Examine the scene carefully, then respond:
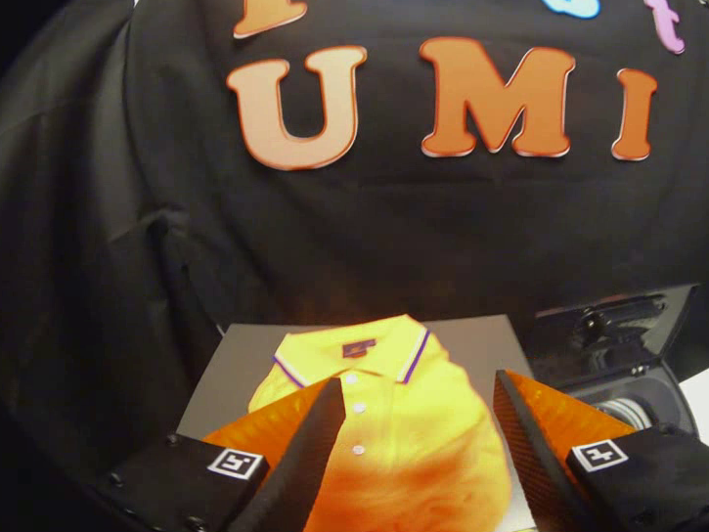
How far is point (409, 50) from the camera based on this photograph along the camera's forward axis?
0.482 m

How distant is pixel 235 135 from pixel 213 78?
0.177m

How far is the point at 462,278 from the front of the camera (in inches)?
30.39

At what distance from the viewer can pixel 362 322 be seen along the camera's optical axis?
2.858ft

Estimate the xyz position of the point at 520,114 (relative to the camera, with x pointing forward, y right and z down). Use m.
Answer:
(0.536, 0.345, -0.377)

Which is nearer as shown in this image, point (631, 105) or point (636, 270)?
point (631, 105)

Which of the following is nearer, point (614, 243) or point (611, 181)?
point (611, 181)

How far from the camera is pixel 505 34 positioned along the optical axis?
1.417 feet

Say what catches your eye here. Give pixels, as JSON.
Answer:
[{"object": "grey board", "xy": [487, 344]}, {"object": "folded yellow polo shirt", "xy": [389, 437]}, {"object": "small dark washing machine", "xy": [634, 378]}]

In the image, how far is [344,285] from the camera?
0.809 meters

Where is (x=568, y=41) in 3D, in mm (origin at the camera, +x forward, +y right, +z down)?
(407, 460, -603)

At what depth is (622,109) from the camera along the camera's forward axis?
47.6cm

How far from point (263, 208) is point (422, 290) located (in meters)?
0.462

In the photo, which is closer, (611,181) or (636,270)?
(611,181)

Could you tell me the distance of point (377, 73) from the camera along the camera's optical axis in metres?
0.518

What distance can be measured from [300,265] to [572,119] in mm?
785

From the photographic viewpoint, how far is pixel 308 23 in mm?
457

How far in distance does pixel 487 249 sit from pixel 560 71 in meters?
0.545
